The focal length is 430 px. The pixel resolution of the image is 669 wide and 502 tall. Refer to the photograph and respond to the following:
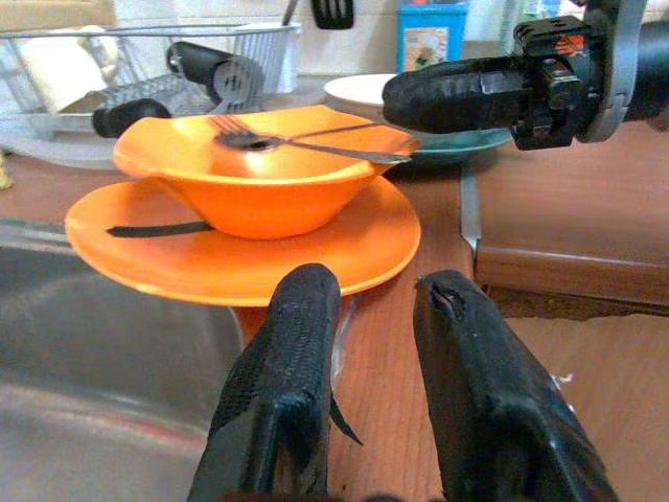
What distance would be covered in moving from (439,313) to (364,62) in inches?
30.55

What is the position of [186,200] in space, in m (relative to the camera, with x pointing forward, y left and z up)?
(0.222, 0.080, 0.028)

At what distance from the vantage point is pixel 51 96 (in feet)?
1.534

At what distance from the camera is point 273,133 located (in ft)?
1.092

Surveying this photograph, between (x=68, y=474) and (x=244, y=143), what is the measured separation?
283 mm

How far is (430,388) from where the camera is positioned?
8.9 centimetres

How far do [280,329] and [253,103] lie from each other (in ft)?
1.870

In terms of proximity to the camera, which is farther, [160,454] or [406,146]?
[160,454]

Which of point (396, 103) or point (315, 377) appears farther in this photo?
point (396, 103)

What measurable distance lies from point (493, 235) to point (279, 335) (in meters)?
0.263

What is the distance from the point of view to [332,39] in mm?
762

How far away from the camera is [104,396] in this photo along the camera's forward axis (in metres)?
0.352

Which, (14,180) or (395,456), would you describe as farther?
(14,180)

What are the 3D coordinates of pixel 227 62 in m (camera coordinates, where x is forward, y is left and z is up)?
(0.528, 0.139, 0.240)

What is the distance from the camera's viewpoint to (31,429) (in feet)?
1.136

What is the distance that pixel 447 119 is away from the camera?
21.8 cm

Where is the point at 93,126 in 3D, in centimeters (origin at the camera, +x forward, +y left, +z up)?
(41.5, 24.2, 12.6)

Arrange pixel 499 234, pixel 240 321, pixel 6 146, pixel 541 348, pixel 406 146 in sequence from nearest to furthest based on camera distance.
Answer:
pixel 240 321, pixel 406 146, pixel 499 234, pixel 541 348, pixel 6 146

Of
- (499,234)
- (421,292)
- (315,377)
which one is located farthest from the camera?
(499,234)

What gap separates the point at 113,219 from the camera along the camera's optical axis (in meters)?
0.273

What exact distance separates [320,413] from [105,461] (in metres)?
0.348

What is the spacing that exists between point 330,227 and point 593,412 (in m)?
0.309

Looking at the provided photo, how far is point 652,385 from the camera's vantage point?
35.1 cm
